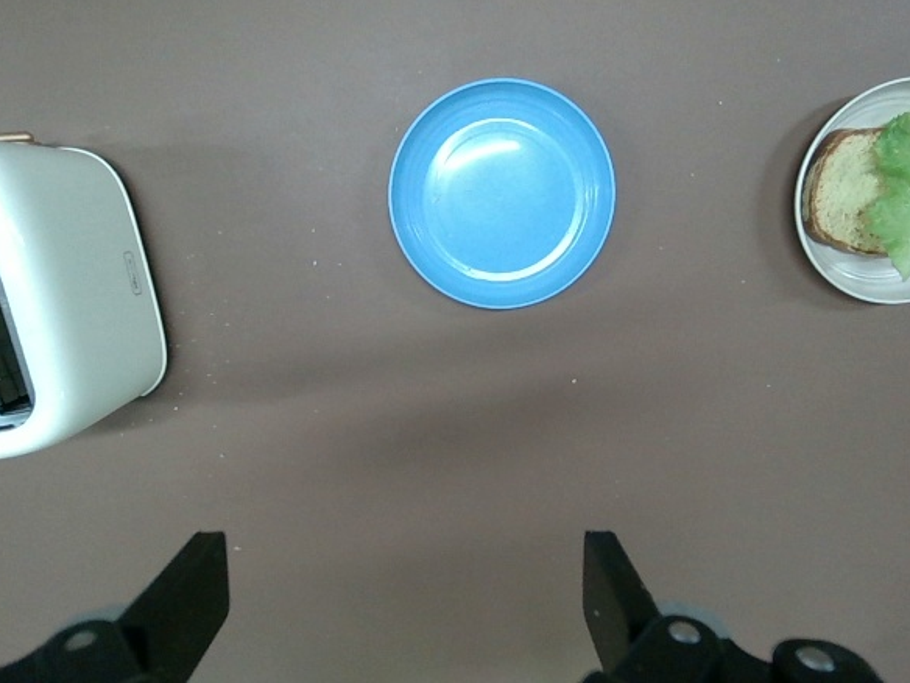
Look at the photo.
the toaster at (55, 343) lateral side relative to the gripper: left
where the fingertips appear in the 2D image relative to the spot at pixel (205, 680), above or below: above
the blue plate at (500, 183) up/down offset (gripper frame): 5.8 inches up
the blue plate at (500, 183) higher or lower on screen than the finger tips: higher
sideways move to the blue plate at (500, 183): 2.3 inches to the right
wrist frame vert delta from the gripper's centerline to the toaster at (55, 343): 0.8 inches up
